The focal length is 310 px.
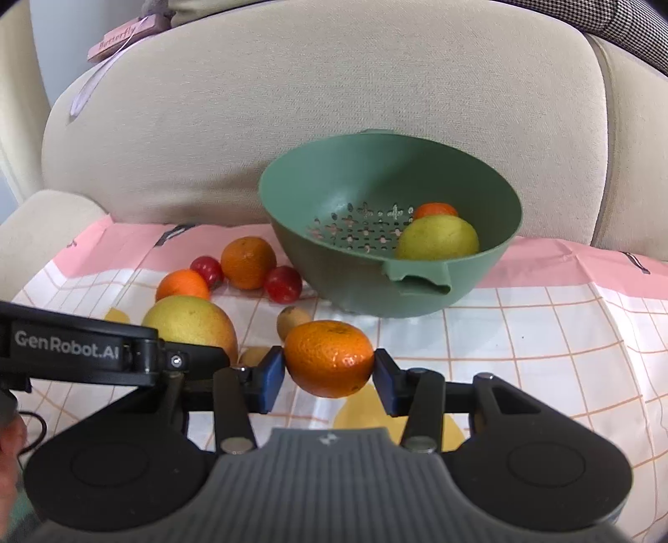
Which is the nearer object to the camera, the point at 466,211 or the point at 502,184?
the point at 502,184

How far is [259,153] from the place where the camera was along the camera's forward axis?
0.32 meters

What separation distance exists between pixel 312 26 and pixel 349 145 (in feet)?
0.51

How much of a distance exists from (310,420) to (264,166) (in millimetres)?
273

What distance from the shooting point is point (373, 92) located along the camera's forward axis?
0.911 ft

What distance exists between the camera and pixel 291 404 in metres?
0.18

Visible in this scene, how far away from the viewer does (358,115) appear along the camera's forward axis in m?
0.29

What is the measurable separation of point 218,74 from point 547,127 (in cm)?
38.0

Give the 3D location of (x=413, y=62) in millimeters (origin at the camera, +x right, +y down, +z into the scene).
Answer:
(84, -227, 258)

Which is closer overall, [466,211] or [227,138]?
[466,211]

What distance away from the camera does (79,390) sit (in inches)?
7.15

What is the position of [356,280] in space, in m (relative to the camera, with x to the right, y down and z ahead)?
(0.013, -0.001, 0.167)

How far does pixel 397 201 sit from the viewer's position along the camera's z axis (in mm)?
311

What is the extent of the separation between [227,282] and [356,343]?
0.561ft

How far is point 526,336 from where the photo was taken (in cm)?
19.4

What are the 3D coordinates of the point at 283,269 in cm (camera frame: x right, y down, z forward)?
(-3.8, -1.0, 23.8)

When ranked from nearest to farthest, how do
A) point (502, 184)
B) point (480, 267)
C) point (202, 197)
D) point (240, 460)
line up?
1. point (240, 460)
2. point (480, 267)
3. point (502, 184)
4. point (202, 197)

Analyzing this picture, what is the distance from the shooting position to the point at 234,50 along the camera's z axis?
28.0 centimetres

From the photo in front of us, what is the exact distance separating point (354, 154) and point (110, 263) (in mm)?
306

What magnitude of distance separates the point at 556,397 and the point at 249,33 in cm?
45.5

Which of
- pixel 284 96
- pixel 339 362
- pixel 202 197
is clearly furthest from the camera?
pixel 202 197

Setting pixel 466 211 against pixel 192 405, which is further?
pixel 466 211

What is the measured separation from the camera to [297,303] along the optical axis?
9.42 inches
